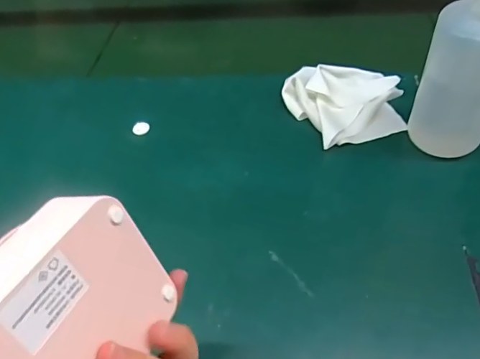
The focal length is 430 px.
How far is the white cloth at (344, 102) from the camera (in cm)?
50.3
